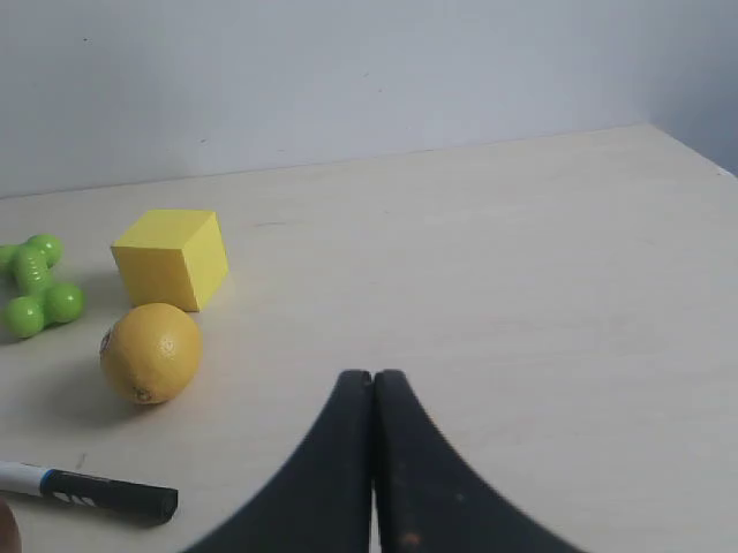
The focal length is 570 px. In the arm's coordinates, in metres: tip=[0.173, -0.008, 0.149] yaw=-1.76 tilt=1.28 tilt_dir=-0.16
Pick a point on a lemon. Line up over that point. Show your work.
Lemon: at (151, 351)
Spot straight below the gripper: below the image
Gap right in the image ≈ -0.137 m
Gap up in the image ≈ 0.160 m
Image right, in the arm's axes = (cos(yaw), sin(yaw)) = (cos(-1.76), sin(-1.76)) = (-0.188, -0.982)
Image up, in the arm's axes = (-sin(yaw), cos(yaw)) = (0.982, -0.188)
Move = gap right × image right + gap up × image up = -0.137 × (-0.188, -0.982) + 0.160 × (0.982, -0.188) = (0.183, 0.104) m
New position = tip + move = (0.173, -0.008) + (0.183, 0.104) = (0.356, 0.096) m
Distance to move = √(0.183² + 0.104²) = 0.210 m
Lined up to begin with (within 0.02 m)? 0.210 ≥ 0.02, so no
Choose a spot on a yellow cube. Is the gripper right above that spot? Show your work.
Yellow cube: at (171, 257)
Spot straight below the gripper: below the image
Gap right in the image ≈ -0.155 m
Gap up in the image ≈ 0.263 m
Image right, in the arm's axes = (cos(yaw), sin(yaw)) = (cos(-1.76), sin(-1.76)) = (-0.188, -0.982)
Image up, in the arm's axes = (-sin(yaw), cos(yaw)) = (0.982, -0.188)
Move = gap right × image right + gap up × image up = -0.155 × (-0.188, -0.982) + 0.263 × (0.982, -0.188) = (0.287, 0.103) m
New position = tip + move = (0.173, -0.008) + (0.287, 0.103) = (0.460, 0.095) m
Distance to move = √(0.287² + 0.103²) = 0.305 m
Lined up (within 0.02 m)? 0.305 ≥ 0.02, so no
